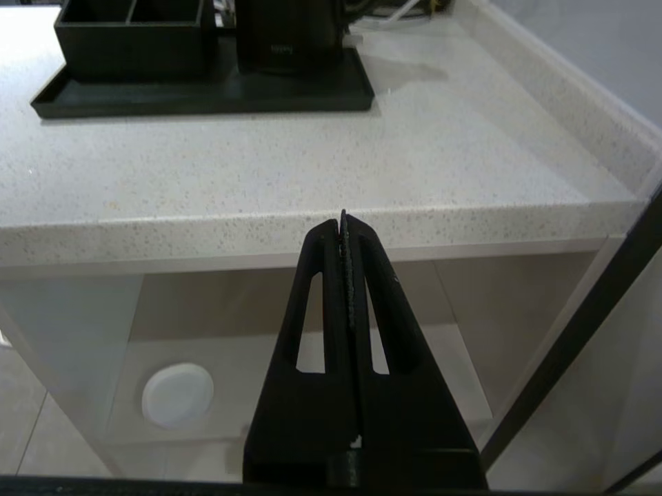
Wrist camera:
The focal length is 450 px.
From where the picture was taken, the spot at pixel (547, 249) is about 40.1 cm away.
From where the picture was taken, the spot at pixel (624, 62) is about 40.2 cm away.
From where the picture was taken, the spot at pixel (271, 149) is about 40.4 cm away.
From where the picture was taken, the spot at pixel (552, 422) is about 56.2 cm away.
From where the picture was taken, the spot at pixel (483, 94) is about 50.4 cm away.
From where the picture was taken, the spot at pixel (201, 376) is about 63.5 cm away.
